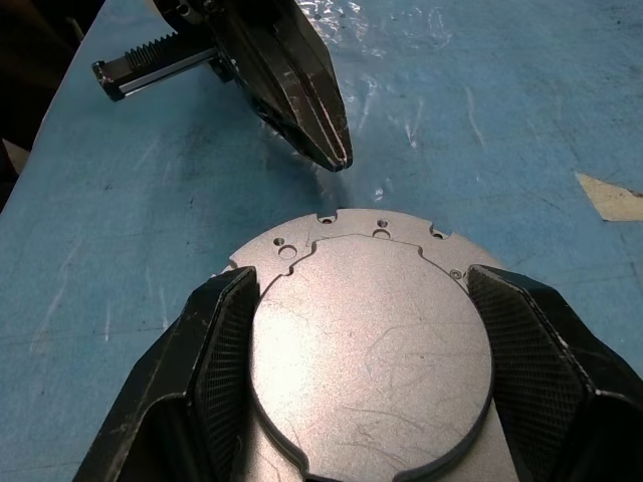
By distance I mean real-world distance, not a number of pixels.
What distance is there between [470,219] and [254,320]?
10.8cm

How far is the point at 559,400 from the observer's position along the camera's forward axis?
0.208ft

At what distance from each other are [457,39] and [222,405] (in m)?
0.248

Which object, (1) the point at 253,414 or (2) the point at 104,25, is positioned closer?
(1) the point at 253,414

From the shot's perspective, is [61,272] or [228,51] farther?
[61,272]

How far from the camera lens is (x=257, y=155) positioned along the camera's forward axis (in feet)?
0.612

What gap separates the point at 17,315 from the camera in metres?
0.146

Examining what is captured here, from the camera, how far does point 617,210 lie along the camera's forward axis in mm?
155

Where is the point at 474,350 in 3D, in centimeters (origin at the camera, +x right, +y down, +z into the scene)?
(3.3, 2.3, 8.2)

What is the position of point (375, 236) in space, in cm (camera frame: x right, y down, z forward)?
(1.6, -0.1, 11.1)

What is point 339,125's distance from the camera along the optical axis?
0.410 ft

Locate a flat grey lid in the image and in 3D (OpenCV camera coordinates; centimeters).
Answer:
[372,351], at (1.1, 2.3, 8.2)

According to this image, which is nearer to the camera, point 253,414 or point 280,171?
point 253,414

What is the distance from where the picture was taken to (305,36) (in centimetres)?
13.1

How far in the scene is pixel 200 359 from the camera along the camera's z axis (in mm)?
64

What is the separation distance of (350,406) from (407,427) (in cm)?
1.1

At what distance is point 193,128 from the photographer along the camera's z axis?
199 millimetres

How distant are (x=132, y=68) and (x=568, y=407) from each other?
170 mm
